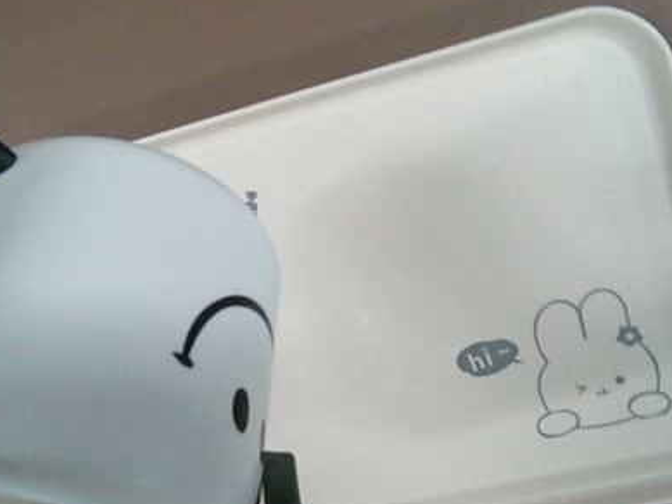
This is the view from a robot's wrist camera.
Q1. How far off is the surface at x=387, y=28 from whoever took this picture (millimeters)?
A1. 310 mm

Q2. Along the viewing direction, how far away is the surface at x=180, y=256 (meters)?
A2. 0.131 m

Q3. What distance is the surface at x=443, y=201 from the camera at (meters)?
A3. 0.312 m

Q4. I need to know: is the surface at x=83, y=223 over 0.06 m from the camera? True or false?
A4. true

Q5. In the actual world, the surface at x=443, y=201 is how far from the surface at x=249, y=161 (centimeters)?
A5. 9.2 cm

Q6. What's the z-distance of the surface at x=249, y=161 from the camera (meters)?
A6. 0.318 m

